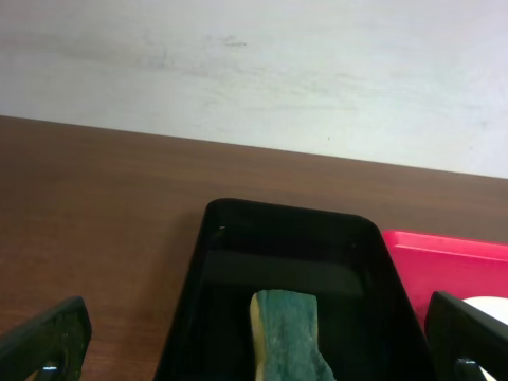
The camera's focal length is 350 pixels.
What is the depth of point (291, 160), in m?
0.60
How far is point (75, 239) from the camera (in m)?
0.36
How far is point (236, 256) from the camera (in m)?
0.36
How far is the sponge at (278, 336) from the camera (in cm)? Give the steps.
Real size ≈ 4.8 cm
Edge pixels: (253, 339), (316, 334)
Apparent size = √((316 - 253)² + (339 - 334)²) = 63 px
Depth = focal length × real size / apparent size = 350 × 4.8 / 63 = 26.7 cm
